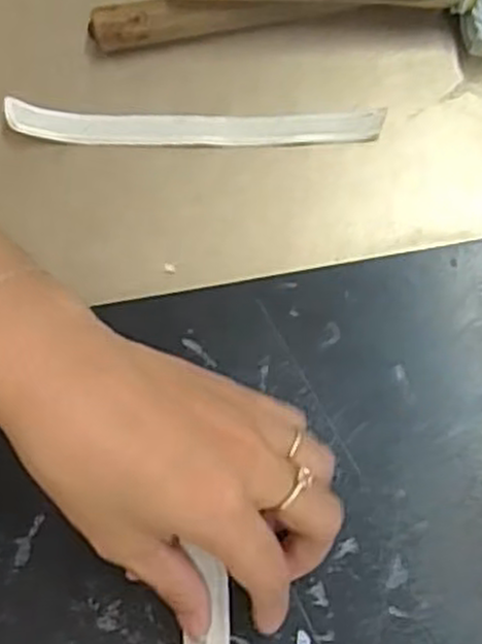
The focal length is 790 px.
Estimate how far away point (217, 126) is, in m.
0.420
